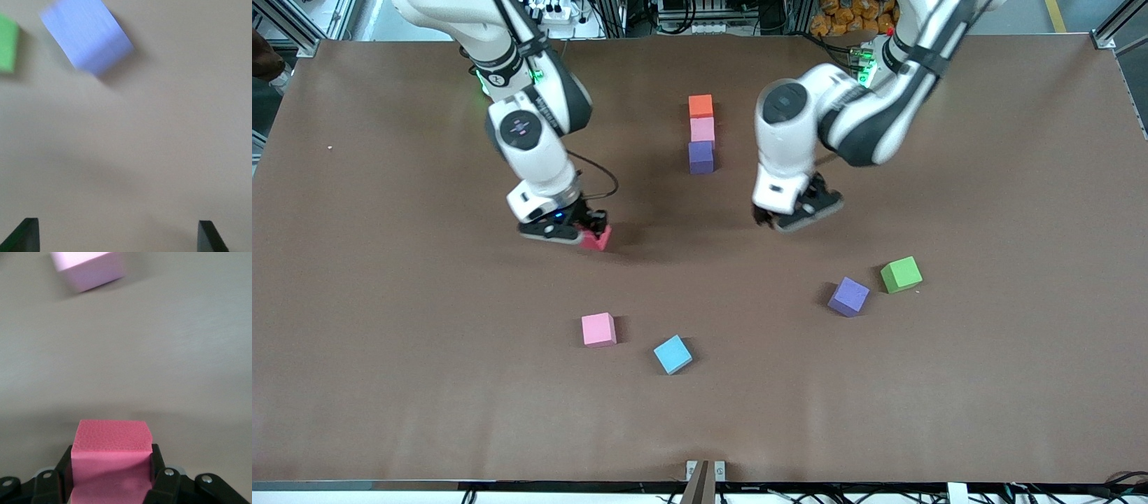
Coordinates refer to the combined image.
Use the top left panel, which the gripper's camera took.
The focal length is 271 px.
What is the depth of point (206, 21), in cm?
30.1
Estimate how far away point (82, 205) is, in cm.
32.7
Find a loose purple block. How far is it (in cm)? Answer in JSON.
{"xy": [87, 27], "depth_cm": 25.9}
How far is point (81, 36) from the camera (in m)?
0.26
